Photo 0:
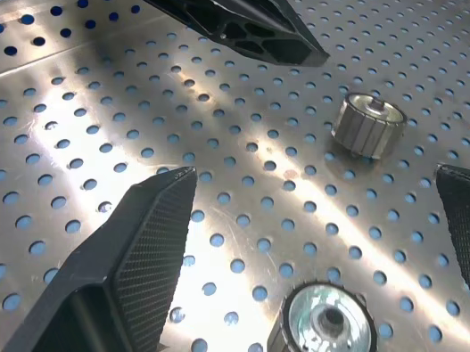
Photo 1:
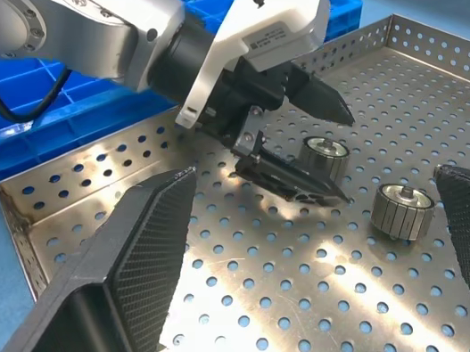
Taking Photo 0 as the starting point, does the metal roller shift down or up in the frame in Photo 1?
Down
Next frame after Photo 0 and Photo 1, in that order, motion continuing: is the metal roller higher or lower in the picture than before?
Lower
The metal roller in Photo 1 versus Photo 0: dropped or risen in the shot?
Dropped
